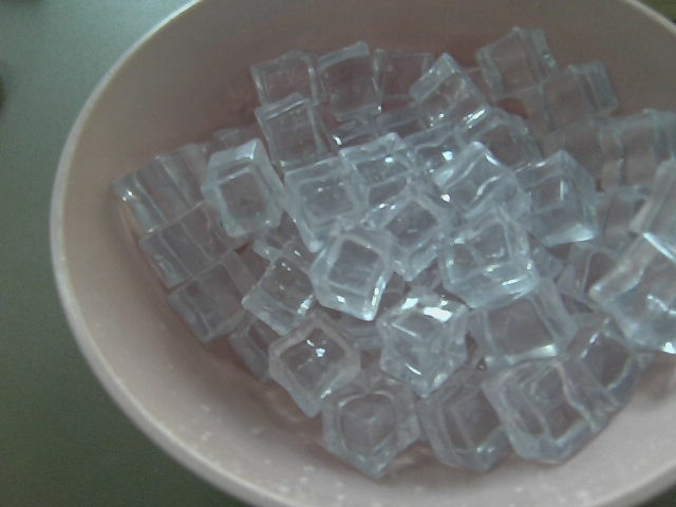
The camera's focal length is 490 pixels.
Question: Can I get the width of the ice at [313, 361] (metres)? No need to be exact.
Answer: 0.03 metres

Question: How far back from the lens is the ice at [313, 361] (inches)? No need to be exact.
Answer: 7 inches

